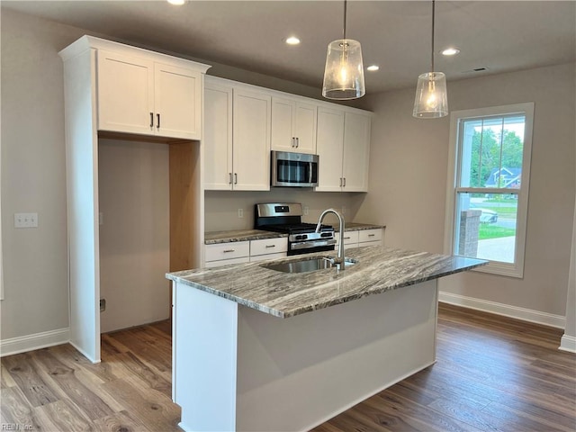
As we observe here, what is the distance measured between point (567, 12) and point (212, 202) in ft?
11.1

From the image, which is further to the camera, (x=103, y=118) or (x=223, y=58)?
(x=223, y=58)

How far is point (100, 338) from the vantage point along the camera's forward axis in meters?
3.40

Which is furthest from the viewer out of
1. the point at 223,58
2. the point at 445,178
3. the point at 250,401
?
the point at 445,178

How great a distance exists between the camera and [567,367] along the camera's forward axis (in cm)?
329

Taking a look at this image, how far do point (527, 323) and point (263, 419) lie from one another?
3.46 meters

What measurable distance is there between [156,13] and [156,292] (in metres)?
2.54

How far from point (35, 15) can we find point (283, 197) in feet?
9.83

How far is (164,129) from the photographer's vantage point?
340 cm

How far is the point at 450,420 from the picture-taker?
2.49 meters

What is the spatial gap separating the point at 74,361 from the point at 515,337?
3.87 meters

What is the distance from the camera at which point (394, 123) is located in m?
5.46

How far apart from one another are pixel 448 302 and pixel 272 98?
3229 millimetres

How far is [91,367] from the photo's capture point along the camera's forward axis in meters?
3.08

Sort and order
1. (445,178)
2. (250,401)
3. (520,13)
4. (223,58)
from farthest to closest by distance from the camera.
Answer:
(445,178) > (223,58) > (520,13) > (250,401)

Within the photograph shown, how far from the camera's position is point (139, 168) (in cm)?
387

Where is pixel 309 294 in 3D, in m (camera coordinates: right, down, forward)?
(0.10, 0.38, 1.99)

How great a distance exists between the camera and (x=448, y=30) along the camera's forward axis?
3.28 m

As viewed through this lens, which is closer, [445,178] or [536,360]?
[536,360]

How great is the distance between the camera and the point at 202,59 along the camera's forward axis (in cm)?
426

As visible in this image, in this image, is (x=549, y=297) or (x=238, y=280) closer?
(x=238, y=280)

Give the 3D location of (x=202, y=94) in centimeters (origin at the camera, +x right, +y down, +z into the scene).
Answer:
(-76, -107, 364)

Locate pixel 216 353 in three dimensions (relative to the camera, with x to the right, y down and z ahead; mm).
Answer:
(-363, 697, 2094)
